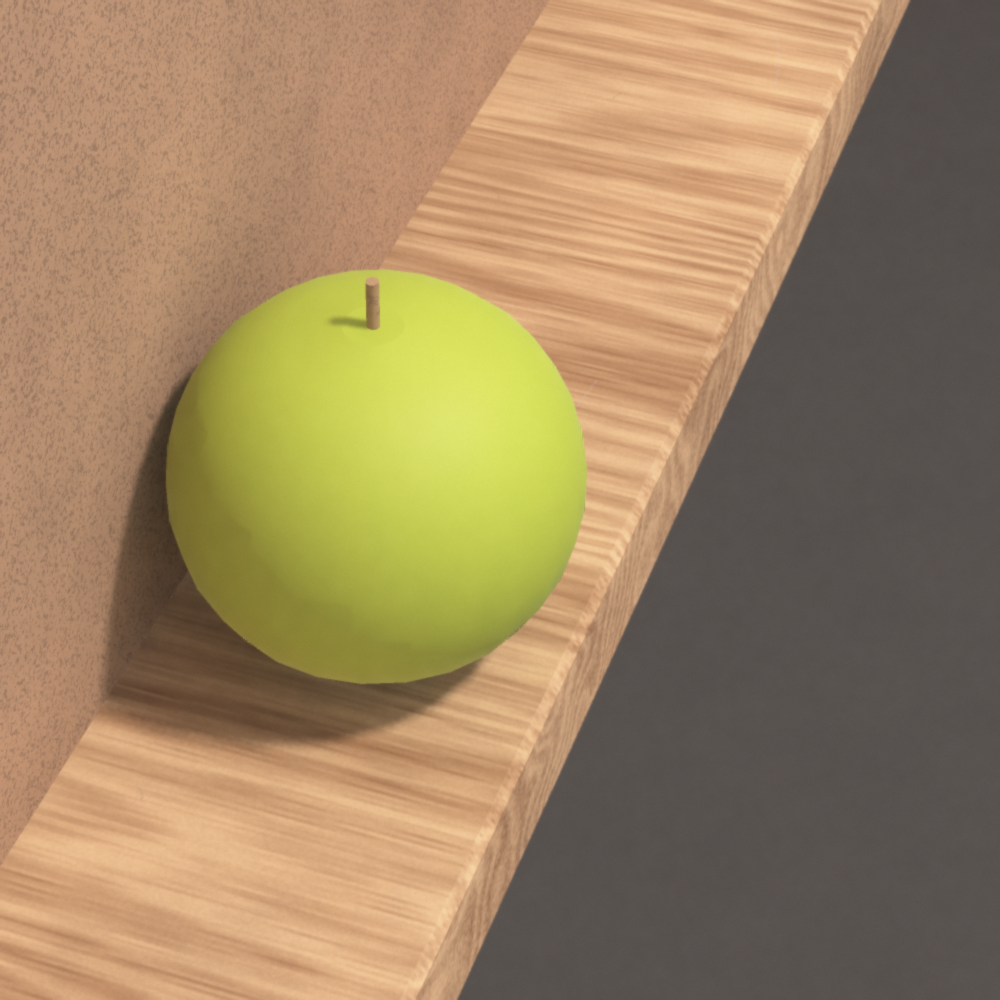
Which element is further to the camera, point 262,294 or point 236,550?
point 262,294

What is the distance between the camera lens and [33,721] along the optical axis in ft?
1.697

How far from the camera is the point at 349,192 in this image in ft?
2.026

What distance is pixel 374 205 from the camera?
636 mm

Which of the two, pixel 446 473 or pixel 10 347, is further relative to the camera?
pixel 446 473

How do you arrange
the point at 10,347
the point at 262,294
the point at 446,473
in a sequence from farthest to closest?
the point at 262,294
the point at 446,473
the point at 10,347

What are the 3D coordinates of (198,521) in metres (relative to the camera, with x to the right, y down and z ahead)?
(-0.055, 0.004, 0.520)

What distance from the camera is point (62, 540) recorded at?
1.673 feet

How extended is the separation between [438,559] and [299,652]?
35 millimetres

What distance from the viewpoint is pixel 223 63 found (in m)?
0.530

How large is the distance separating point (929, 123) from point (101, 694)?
1452 mm

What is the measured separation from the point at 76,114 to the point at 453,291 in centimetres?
9.0

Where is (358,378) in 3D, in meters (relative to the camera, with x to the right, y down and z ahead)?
(-0.025, -0.022, 0.509)

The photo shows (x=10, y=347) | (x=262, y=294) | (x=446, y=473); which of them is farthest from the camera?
(x=262, y=294)

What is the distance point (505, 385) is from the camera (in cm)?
51.7

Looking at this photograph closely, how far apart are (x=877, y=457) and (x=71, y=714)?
3.857 feet

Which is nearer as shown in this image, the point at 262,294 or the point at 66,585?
the point at 66,585

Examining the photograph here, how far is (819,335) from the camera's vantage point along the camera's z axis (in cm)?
175.2

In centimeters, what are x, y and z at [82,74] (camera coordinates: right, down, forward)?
(-6.9, -7.0, 47.1)

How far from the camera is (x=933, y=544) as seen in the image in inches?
63.54

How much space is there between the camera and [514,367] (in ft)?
1.709

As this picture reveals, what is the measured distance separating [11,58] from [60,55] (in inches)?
0.70

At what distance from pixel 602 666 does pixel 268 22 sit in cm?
14.9
